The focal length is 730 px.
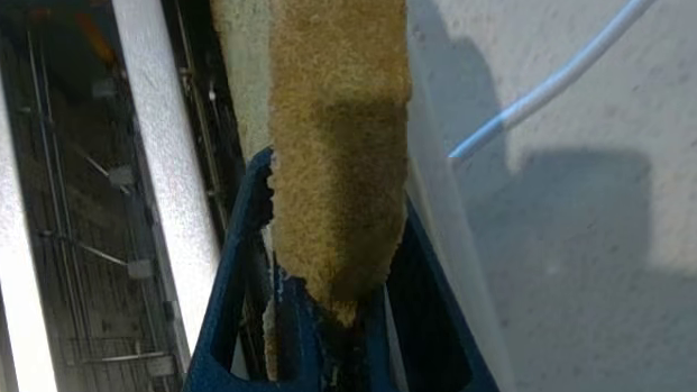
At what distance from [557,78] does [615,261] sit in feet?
0.286

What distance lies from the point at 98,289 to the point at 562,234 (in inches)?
9.22

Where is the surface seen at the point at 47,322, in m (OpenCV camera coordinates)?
(-0.068, 0.029, 0.157)

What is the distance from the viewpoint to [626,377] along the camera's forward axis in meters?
0.332

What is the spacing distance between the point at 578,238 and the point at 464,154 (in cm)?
6.3

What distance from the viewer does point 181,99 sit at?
0.169m

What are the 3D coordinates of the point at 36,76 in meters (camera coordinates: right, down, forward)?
(-0.076, -0.029, 0.168)

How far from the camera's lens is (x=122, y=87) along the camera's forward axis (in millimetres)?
170

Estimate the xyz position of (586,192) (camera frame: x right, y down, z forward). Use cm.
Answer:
(10.6, -0.1, 34.7)

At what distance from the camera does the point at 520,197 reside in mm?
344

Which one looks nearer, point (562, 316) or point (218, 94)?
point (218, 94)

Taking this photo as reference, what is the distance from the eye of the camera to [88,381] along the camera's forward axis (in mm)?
159

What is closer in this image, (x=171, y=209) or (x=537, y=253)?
(x=171, y=209)

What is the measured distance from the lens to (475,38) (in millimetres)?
353

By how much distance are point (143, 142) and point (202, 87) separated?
0.021 meters

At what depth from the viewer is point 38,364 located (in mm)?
154

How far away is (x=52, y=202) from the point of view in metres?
0.164

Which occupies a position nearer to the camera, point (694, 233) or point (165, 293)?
point (165, 293)

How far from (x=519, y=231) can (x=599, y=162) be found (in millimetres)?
50

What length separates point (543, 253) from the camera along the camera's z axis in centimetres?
34.0

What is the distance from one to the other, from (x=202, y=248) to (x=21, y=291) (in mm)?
42
